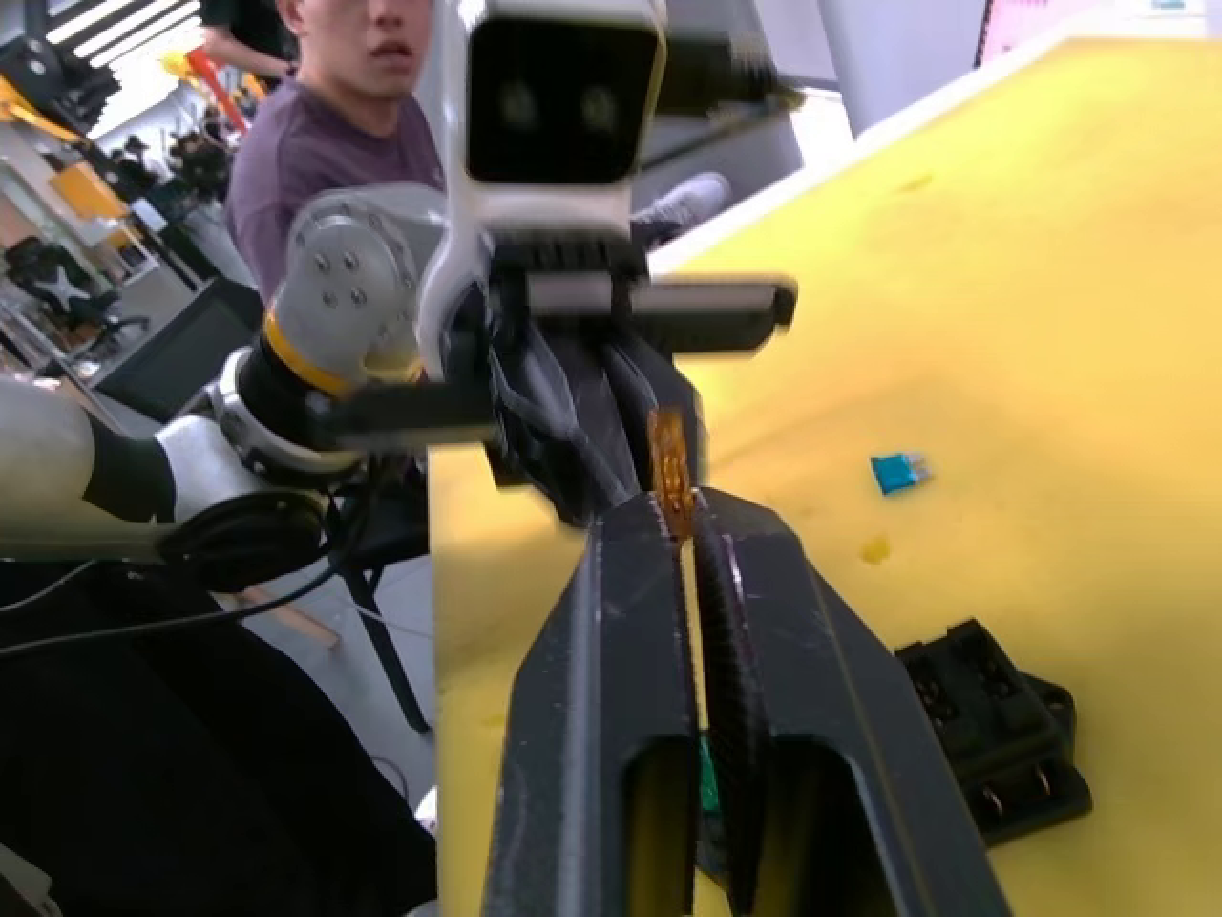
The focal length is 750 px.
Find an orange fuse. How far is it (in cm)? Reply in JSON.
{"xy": [673, 472], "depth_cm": 9.9}
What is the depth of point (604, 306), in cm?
16.7
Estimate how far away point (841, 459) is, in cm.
31.1
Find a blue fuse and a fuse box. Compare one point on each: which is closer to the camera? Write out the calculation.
Blue fuse: at (896, 472), depth ~ 28.8 cm
Fuse box: at (993, 734), depth ~ 17.8 cm
Comparison: 17.8 < 28.8
Closer to the camera: fuse box
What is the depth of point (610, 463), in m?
0.118
